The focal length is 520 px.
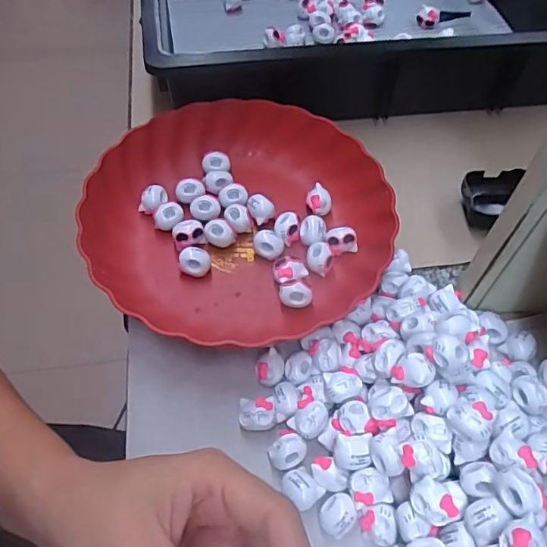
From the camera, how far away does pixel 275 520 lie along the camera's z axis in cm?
18.3

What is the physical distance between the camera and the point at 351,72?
0.47 m

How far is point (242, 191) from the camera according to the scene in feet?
1.49

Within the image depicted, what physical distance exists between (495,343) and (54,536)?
307 mm

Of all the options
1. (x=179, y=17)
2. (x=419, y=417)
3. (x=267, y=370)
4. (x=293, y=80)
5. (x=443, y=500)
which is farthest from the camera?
(x=179, y=17)

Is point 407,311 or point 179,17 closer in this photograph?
point 407,311

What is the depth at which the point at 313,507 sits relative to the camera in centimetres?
33.1

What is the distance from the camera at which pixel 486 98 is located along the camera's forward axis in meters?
0.53

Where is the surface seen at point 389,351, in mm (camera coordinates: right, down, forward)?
(77, 52, 345)

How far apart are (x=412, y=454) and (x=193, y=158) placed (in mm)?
312

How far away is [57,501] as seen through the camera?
0.684 ft

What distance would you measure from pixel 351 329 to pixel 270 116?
0.21 metres

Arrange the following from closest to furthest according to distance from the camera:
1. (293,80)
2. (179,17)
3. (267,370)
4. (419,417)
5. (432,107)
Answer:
(419,417), (267,370), (293,80), (432,107), (179,17)

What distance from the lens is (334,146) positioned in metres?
0.46

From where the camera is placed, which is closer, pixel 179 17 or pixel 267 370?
pixel 267 370

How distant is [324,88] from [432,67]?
10.1 cm

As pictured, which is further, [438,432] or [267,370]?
[267,370]

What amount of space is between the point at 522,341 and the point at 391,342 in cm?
9.8

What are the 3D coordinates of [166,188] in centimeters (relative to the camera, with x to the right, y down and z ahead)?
(-9.6, -7.6, 46.3)

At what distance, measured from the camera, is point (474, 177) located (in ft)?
1.53

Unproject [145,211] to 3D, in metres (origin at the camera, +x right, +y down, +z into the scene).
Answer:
(-0.112, -0.054, 0.453)

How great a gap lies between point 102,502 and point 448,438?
0.21m

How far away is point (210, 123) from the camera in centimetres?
47.1
